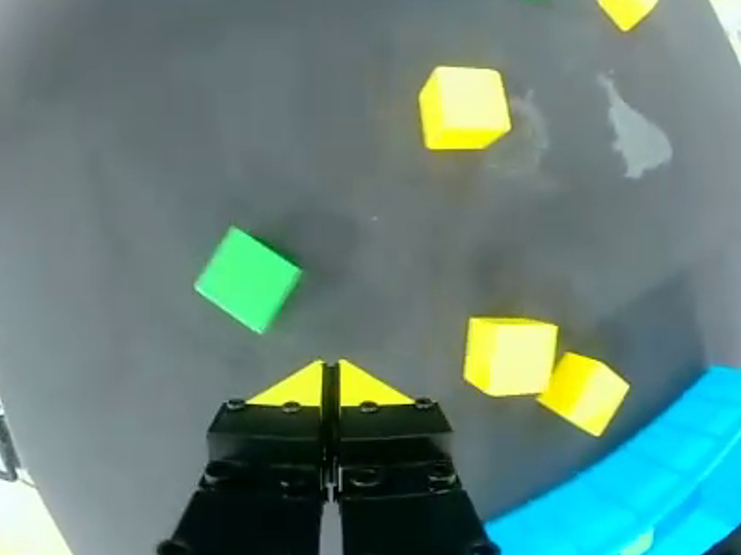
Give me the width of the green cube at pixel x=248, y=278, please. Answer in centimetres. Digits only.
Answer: 3.2
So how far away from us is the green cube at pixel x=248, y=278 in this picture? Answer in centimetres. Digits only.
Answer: 14.4
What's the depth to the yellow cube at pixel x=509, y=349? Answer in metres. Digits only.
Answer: 0.145
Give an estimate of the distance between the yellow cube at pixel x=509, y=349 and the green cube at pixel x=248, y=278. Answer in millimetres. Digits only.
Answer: 107
